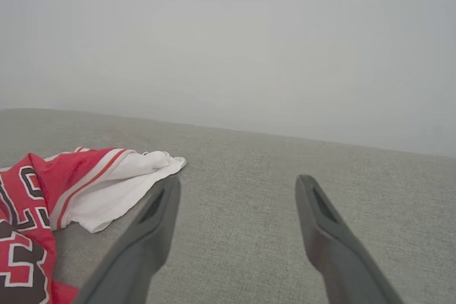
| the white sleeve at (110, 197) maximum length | 4.6 inches |
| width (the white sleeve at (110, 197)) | 1.7 inches |
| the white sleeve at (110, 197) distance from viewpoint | 12.0 inches |
